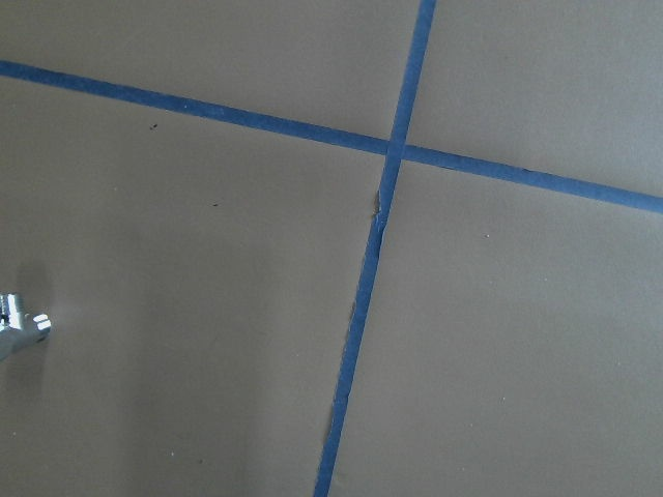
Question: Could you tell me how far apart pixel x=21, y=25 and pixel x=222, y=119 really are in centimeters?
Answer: 14.4 centimeters

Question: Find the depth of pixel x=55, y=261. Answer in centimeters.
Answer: 32.0 centimeters

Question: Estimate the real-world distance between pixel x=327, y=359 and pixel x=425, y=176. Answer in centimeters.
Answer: 13.9 centimeters

